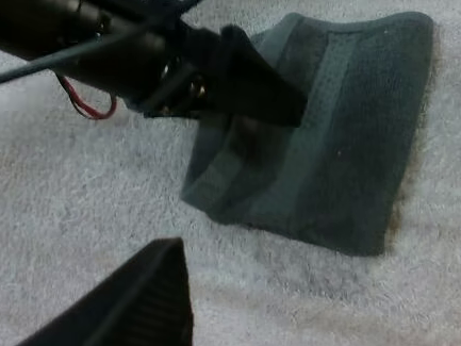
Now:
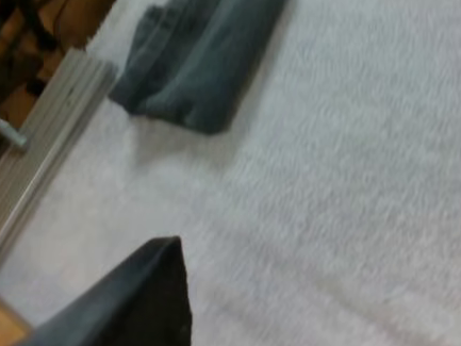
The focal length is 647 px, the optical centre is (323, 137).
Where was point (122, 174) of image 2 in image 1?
out of view
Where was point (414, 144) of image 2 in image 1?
hidden
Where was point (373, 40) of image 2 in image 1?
hidden
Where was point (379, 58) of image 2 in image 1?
hidden
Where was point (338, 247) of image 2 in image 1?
[100, 222]
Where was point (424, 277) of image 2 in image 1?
[188, 229]
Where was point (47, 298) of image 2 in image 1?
out of view
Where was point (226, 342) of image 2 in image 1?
out of view
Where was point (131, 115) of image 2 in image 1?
out of view
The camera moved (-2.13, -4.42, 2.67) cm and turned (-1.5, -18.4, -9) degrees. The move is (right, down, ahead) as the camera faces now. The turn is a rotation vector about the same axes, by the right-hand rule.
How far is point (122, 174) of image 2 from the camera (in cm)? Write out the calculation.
Match in image 1: out of view, so can't triangulate
Estimated depth ≈ 61.3 cm
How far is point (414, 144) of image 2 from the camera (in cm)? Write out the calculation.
Match in image 1: hidden, so can't triangulate
Estimated depth ≈ 46.9 cm
